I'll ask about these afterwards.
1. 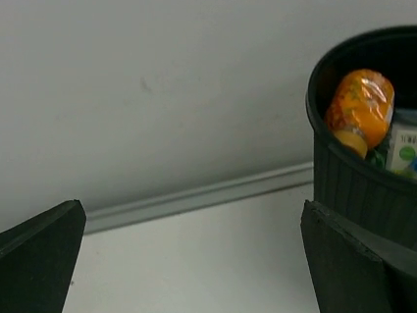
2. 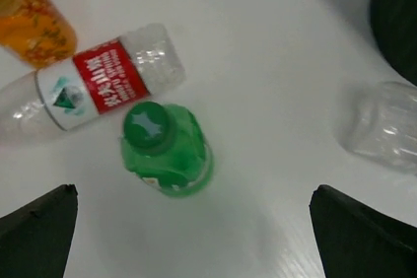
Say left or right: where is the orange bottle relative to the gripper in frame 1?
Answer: Right
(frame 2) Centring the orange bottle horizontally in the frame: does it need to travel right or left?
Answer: Right
